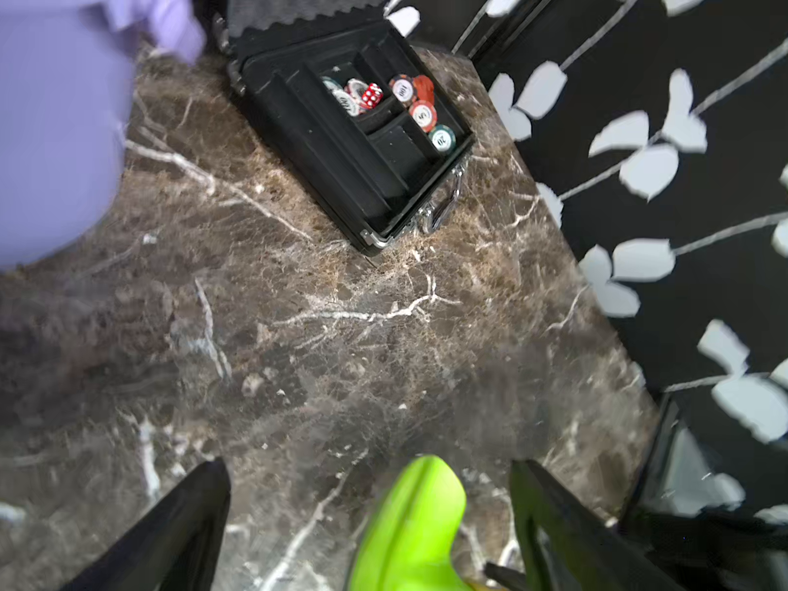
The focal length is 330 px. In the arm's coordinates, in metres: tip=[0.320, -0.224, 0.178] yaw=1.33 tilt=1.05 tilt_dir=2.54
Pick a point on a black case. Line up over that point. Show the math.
Black case: at (367, 163)
Going straight down, the gripper lands at: (237, 472)
Offset right in the picture ~ 0.084 m
Offset up in the picture ~ 0.284 m
Picture right, in the arm's axes = (cos(yaw), sin(yaw)) = (cos(1.33), sin(1.33)) = (0.238, 0.971)
Picture up, in the arm's axes = (-sin(yaw), cos(yaw)) = (-0.971, 0.238)
Move = offset right * picture right + offset up * picture up = 0.084 * (0.238, 0.971) + 0.284 * (-0.971, 0.238) = (-0.256, 0.149) m
Goal = tip + move = (0.320, -0.224) + (-0.256, 0.149) = (0.064, -0.075) m
Distance to move = sqrt((-0.256)**2 + 0.149**2) = 0.296 m
Lined up before moving (within 0.02 m)? 0.296 >= 0.02, so no
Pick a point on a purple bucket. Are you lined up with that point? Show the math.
Purple bucket: at (19, 77)
Going straight down, the gripper lands at: (237, 472)
Offset right in the picture ~ -0.116 m
Offset up in the picture ~ 0.103 m
Picture right, in the arm's axes = (cos(yaw), sin(yaw)) = (cos(1.33), sin(1.33)) = (0.238, 0.971)
Picture up, in the arm's axes = (-sin(yaw), cos(yaw)) = (-0.971, 0.238)
Move = offset right * picture right + offset up * picture up = -0.116 * (0.238, 0.971) + 0.103 * (-0.971, 0.238) = (-0.128, -0.088) m
Goal = tip + move = (0.320, -0.224) + (-0.128, -0.088) = (0.192, -0.312) m
Distance to move = sqrt((-0.128)**2 + (-0.088)**2) = 0.155 m
Lined up (within 0.02 m)? 0.155 >= 0.02, so no
